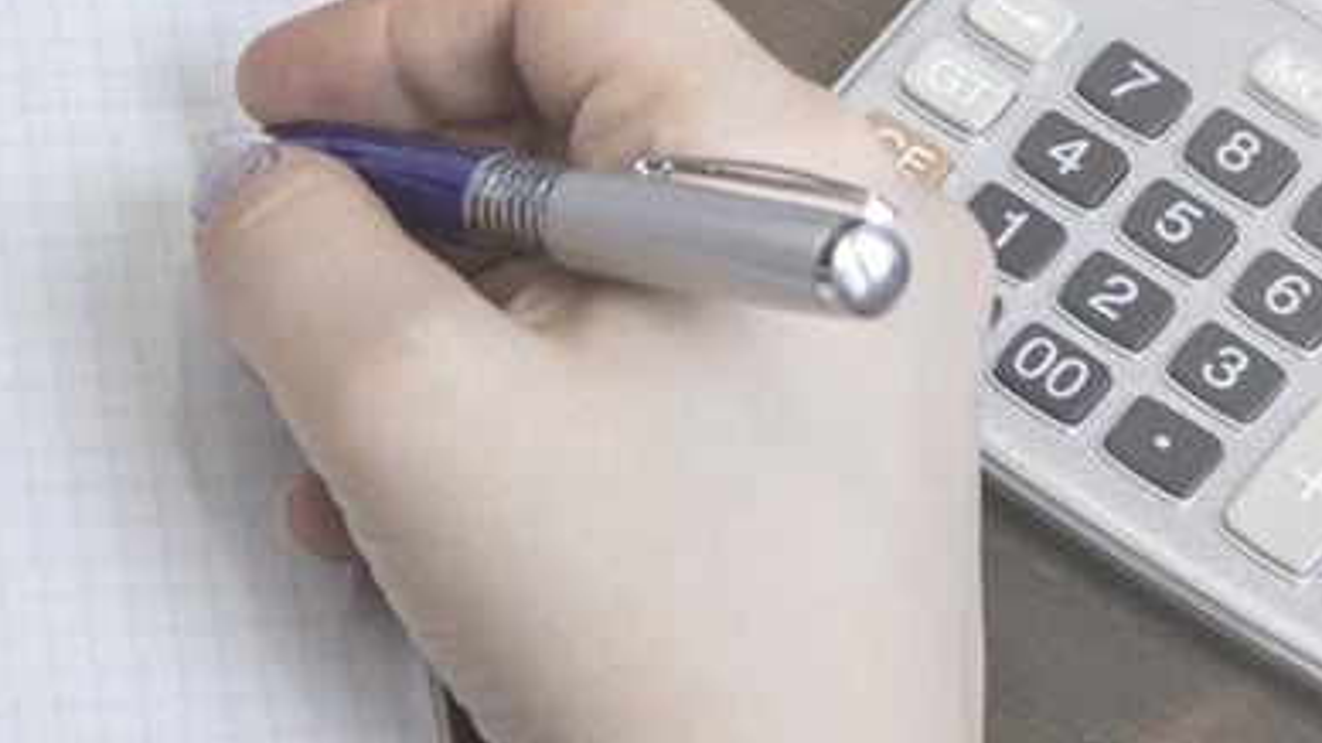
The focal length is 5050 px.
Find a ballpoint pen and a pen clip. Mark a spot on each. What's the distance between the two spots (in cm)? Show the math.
Ballpoint pen: pixel (635, 219), depth: about 60.1 cm
Pen clip: pixel (768, 182), depth: about 60.3 cm
Offset in the image plane: about 1.7 cm
Depth offset = 60.3 - 60.1 = 0.2 cm
Total distance = sqrt(offset in the image plane^2 + depth offset^2) = sqrt(1.7^2 + 0.2^2) = 1.7 cm
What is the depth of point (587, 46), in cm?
63.2
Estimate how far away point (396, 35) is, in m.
0.645
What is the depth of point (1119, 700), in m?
0.640
